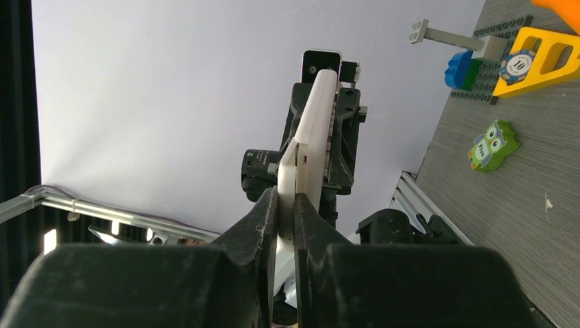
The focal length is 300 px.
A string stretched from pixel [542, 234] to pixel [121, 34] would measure 0.835 meters.
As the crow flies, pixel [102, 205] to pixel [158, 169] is 0.200 meters.
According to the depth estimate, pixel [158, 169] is 0.766 meters from the camera.
